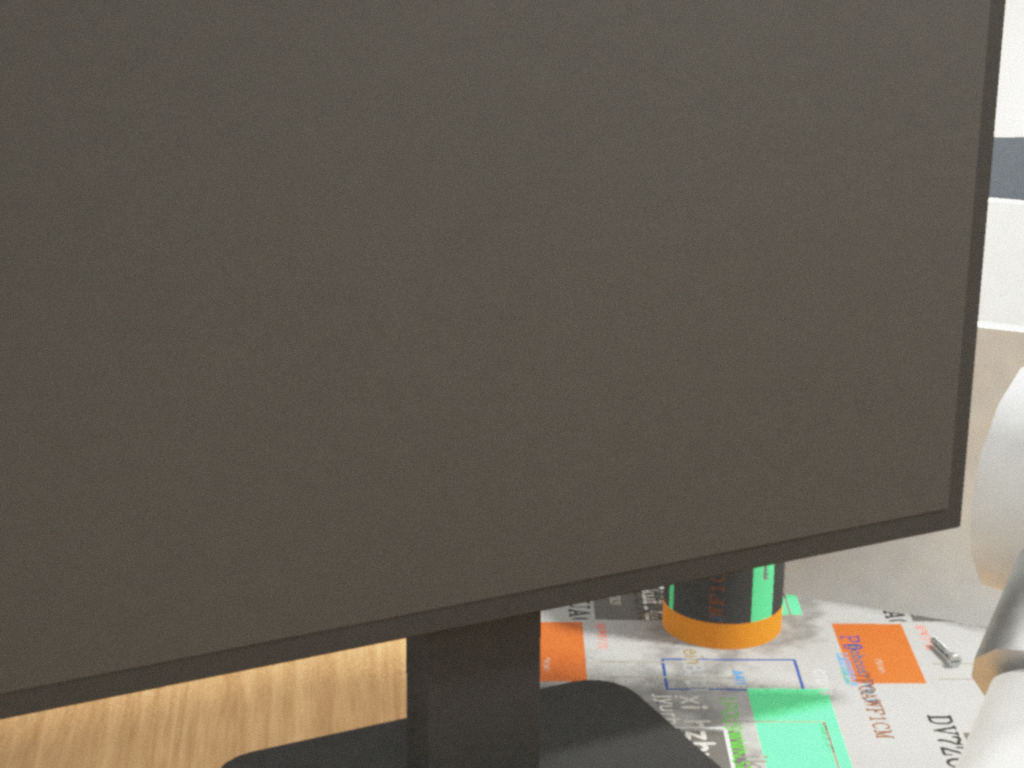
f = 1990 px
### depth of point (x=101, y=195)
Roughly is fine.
Point (x=101, y=195) sits about 73 centimetres away.

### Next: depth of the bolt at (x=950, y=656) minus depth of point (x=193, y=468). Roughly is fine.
by 26 centimetres

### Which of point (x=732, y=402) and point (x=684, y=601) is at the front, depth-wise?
Point (x=732, y=402) is closest.

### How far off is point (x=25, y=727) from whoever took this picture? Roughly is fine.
That's 98 centimetres.

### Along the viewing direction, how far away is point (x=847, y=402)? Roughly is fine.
Maybe 91 centimetres.

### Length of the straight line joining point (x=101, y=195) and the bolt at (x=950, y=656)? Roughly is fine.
approx 53 centimetres

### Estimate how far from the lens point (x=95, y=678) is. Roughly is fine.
Close to 79 centimetres.

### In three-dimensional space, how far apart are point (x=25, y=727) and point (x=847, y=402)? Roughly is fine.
Straight line: 43 centimetres.

